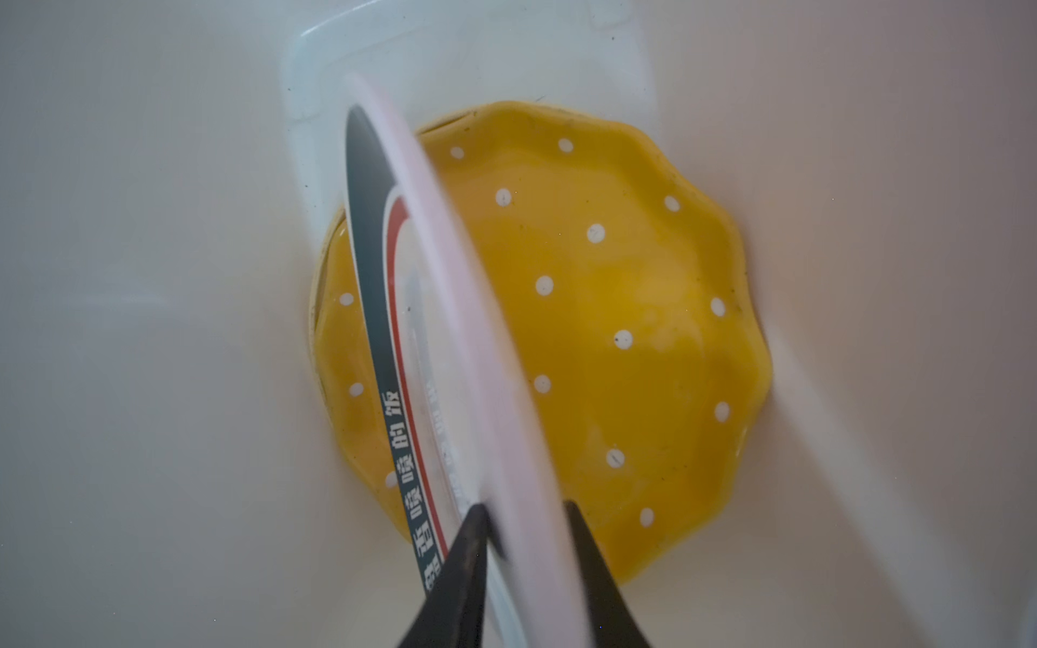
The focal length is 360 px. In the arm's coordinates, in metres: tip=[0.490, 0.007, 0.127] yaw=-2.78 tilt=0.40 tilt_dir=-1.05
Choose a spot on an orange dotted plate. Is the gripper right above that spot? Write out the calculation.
Orange dotted plate: at (617, 312)
Spot straight below the gripper: (521, 525)
Offset right in the picture ≈ 0.036 m
Offset up in the picture ≈ 0.048 m
Picture right, in the arm's axes = (cos(yaw), sin(yaw)) = (cos(-2.78), sin(-2.78)) = (-0.935, -0.354)
Picture up, in the arm's axes = (-sin(yaw), cos(yaw)) = (0.354, -0.935)
Move = offset right · picture right + offset up · picture up = 0.036 · (-0.935, -0.354) + 0.048 · (0.354, -0.935) = (-0.017, -0.058) m
Target = tip + move = (0.490, 0.007) + (-0.017, -0.058) = (0.473, -0.051) m
Length of the move = √((-0.017)² + (-0.058)²) = 0.060 m
Lined up (within 0.02 m)? 0.060 ≥ 0.02, so no
